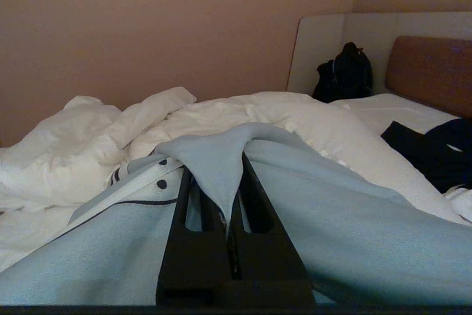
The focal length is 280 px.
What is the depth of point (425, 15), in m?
1.45
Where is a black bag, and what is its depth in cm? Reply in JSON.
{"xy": [345, 82], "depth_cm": 178.2}
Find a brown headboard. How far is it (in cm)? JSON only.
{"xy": [431, 66], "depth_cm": 140.7}
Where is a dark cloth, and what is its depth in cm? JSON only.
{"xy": [446, 164], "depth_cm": 101.6}
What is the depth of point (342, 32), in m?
2.09
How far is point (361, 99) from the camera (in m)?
1.65
